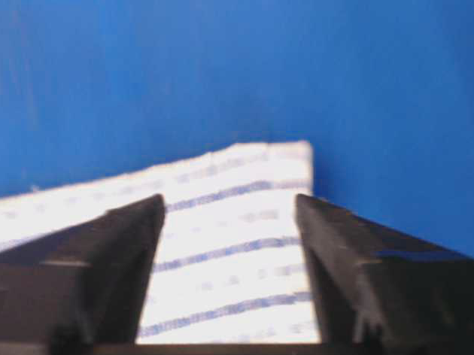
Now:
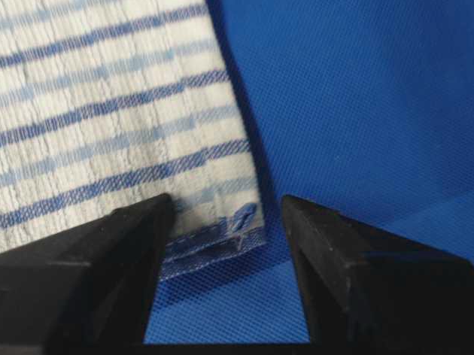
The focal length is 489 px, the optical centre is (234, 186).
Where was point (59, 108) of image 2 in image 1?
[208, 308]
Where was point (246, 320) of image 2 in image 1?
out of view
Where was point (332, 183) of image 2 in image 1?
out of view
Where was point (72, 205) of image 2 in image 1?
out of view
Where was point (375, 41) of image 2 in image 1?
hidden
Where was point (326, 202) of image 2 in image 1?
out of view
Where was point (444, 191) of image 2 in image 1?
out of view
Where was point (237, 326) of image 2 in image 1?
out of view
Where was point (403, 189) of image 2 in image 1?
out of view
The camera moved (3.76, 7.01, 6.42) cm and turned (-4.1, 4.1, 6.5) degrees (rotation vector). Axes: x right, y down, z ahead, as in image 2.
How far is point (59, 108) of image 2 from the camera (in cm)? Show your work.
In image 1: (208, 308)
Lens distortion: small
Corrected for the turn = (208, 308) rotated by (4.1, -4.1, -6.5) degrees = (185, 276)
Disparity in y = 276 - 108 = 168 px
Pixels from centre = 276 - 186 = 90 px
Depth = (focal length × move down - pixels from centre × move ahead) / disparity = (489 × 7.01 - 90 × 6.42) / 168 = (3427.89 - 577.8) / 168 = 2850.09 / 168 = 17.0 cm
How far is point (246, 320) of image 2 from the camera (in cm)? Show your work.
In image 1: out of view, so can't triangulate
Depth by eye ≈ 17.4 cm
